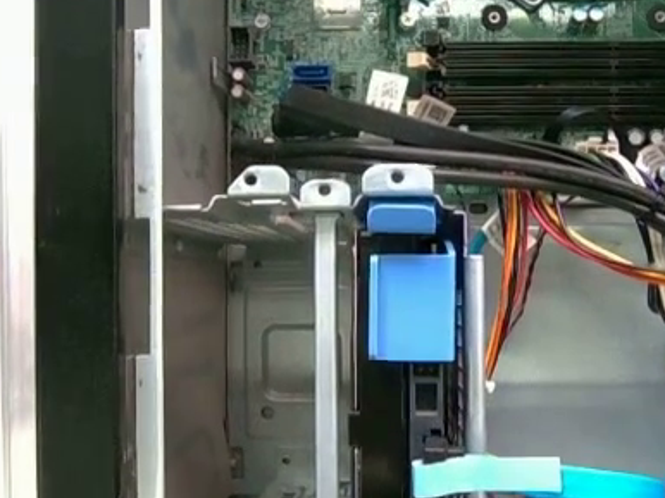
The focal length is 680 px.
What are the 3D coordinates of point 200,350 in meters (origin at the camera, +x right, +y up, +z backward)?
(-0.053, -0.041, -0.278)

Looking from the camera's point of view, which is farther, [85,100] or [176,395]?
[176,395]

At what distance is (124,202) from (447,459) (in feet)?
0.325

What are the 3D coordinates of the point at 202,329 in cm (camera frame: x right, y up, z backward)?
(-5.2, -3.3, -28.2)

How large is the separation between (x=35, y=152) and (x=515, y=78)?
20.8 cm

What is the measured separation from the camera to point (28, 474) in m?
0.336

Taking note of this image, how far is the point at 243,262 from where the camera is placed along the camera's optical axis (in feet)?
1.067

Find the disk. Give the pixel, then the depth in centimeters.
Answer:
(416,443), 16.9 centimeters

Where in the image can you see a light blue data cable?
[526,481]

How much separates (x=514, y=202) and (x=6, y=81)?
254 mm

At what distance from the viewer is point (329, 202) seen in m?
0.167

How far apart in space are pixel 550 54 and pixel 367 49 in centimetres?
8.1

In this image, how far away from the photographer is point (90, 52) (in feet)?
0.519

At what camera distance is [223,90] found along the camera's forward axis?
12.21 inches

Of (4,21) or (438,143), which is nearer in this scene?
(438,143)

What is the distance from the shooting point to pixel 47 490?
15.4cm

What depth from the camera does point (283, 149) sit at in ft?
0.859

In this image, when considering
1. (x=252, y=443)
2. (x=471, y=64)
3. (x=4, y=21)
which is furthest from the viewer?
(x=4, y=21)

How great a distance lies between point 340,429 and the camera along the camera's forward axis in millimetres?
172
